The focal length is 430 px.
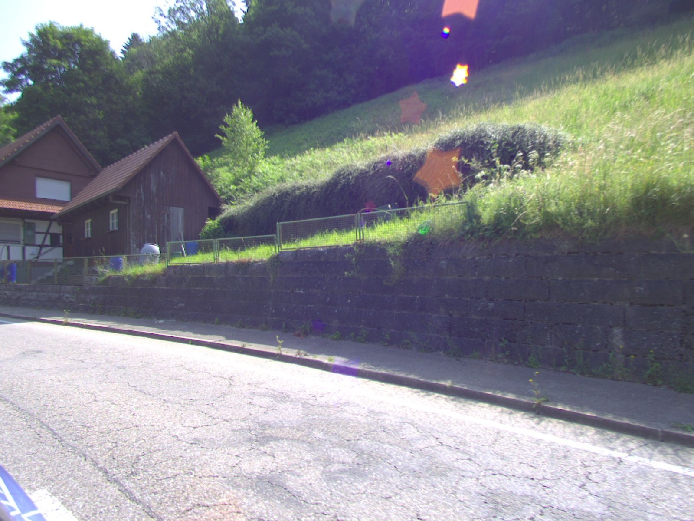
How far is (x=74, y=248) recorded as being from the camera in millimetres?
22442

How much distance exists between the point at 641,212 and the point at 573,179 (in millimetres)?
977

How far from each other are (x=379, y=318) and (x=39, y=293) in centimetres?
1391

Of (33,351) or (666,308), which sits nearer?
(666,308)

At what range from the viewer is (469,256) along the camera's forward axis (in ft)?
22.1

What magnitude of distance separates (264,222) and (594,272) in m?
11.6

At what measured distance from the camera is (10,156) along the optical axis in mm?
19620

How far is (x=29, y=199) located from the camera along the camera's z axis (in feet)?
67.6

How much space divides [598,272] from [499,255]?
131 centimetres

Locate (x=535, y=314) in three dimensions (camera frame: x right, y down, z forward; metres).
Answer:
(2.58, 0.72, 5.97)

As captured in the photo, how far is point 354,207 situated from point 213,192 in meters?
7.44

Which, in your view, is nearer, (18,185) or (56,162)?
(18,185)

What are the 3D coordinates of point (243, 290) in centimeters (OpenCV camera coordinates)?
(-243, 68, 1007)

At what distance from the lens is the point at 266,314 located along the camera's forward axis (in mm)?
9483

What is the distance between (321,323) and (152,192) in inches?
426

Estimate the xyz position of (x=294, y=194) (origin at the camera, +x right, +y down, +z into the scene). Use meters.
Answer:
(-1.73, -2.11, 14.30)

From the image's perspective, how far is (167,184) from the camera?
54.1 ft

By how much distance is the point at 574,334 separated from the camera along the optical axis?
5631 millimetres

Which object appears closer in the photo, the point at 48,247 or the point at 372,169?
the point at 372,169

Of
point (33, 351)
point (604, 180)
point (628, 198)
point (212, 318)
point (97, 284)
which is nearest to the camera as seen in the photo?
point (628, 198)

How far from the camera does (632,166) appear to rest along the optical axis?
5.91 m

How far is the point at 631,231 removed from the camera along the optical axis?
5.40 metres

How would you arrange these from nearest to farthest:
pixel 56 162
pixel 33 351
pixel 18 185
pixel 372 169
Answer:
pixel 33 351, pixel 372 169, pixel 18 185, pixel 56 162
